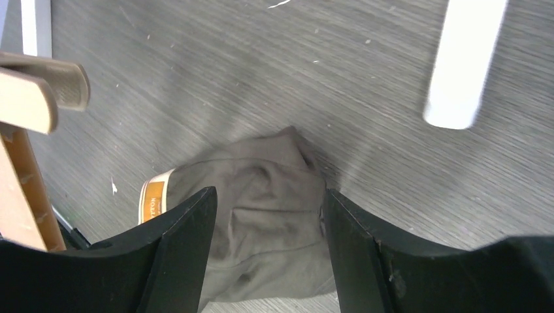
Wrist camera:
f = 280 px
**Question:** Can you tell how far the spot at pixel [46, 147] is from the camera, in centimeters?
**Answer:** 41.4 cm

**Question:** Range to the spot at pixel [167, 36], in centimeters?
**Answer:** 29.9 cm

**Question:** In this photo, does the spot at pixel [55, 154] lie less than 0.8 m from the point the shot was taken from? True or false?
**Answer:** true

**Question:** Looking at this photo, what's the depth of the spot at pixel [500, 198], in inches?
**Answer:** 7.5 in

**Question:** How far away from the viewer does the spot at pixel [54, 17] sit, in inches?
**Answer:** 14.9 in

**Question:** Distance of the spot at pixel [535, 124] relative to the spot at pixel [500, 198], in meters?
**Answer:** 0.052 m

